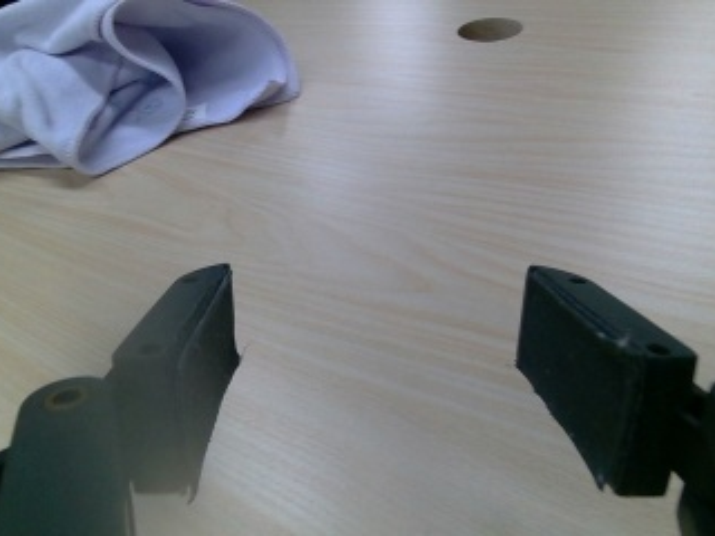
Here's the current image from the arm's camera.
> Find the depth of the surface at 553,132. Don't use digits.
Two hundred seventy-three millimetres
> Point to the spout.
Not in this picture
